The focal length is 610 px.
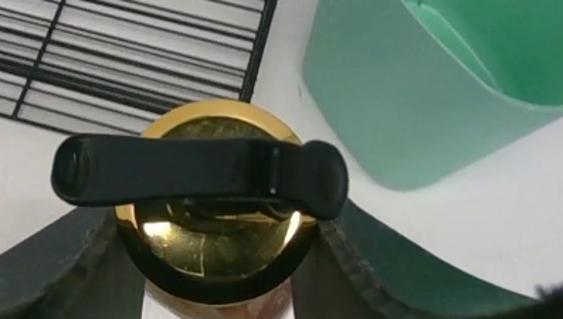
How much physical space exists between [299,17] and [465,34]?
17.1cm

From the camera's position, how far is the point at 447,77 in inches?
14.33

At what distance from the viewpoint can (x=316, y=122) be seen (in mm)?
605

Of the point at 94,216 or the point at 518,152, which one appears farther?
the point at 518,152

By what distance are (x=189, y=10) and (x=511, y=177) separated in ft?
1.175

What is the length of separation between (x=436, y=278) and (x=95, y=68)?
0.556 meters

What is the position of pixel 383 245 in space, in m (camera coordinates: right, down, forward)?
(0.015, 0.012, 0.094)

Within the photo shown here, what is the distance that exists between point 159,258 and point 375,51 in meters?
0.336

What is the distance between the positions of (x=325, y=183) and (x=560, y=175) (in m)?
0.587

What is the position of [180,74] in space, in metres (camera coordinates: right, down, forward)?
(-0.101, -0.085, 0.597)

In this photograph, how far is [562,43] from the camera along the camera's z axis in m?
0.533

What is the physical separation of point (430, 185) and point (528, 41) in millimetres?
160

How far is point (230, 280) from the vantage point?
0.107 meters

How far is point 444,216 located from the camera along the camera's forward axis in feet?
1.955

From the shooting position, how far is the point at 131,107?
0.582 meters

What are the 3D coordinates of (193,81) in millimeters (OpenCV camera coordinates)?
(-88, -78, 597)

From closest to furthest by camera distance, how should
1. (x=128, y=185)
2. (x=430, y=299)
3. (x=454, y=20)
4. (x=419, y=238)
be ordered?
(x=430, y=299) < (x=128, y=185) < (x=419, y=238) < (x=454, y=20)

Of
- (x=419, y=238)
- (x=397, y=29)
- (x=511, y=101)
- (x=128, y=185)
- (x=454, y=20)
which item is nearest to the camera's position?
(x=128, y=185)

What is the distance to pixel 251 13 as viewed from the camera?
62.7 cm

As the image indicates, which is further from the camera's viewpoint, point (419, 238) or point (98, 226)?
point (419, 238)

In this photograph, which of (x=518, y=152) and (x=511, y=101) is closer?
(x=511, y=101)

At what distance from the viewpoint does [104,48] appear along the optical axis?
595 millimetres

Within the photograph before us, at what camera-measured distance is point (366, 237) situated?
0.097 metres
